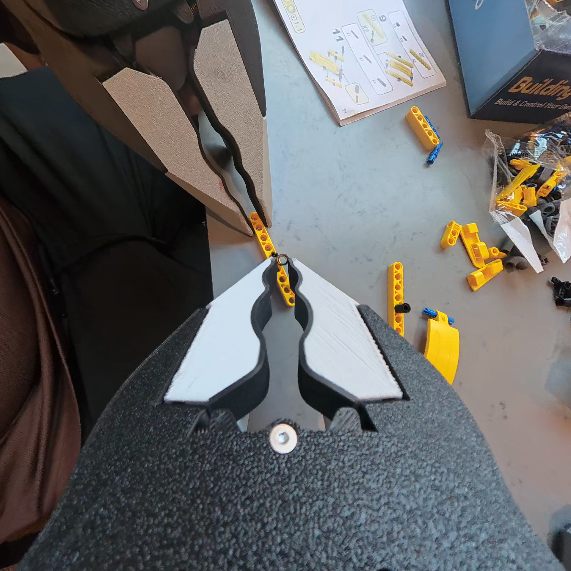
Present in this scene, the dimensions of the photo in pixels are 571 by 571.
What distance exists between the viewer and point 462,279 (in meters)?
0.199

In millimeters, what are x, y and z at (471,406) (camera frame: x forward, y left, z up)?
(183, -142, -92)

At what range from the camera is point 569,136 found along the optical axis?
216 mm

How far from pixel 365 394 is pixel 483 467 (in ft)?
0.086

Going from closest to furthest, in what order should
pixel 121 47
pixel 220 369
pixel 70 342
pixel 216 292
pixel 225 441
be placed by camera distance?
pixel 225 441
pixel 220 369
pixel 121 47
pixel 216 292
pixel 70 342

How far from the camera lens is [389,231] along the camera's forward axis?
0.640ft

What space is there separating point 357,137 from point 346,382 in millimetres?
210

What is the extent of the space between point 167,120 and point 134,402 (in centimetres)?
12.7

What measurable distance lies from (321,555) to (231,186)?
0.189 metres

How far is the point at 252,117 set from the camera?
131 millimetres

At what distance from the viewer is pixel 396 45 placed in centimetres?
22.5

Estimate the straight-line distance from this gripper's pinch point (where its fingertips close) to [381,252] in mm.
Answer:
87

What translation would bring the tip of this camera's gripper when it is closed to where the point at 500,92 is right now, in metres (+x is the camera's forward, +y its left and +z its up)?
(0.048, -0.181, 0.148)

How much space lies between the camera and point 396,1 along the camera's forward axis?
0.749ft

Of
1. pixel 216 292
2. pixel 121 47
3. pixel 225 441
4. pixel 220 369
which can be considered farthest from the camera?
pixel 216 292

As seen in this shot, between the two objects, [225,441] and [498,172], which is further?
[498,172]

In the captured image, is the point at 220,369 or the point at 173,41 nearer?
the point at 220,369

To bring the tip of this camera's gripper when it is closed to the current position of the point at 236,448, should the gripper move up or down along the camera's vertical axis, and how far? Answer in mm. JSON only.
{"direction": "down", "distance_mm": 48}

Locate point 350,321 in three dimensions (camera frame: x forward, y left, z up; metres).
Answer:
(0.090, -0.024, -0.013)

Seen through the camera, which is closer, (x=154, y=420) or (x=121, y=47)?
(x=154, y=420)

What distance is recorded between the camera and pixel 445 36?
240mm

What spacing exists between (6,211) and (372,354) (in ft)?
1.044

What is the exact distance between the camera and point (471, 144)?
0.225m

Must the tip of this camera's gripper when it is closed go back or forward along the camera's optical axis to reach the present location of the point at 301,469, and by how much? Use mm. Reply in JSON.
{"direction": "back", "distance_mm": 106}

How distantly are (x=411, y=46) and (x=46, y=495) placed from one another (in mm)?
502

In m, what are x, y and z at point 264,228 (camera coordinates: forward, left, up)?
(0.170, 0.015, 0.040)

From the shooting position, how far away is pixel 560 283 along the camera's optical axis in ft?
0.687
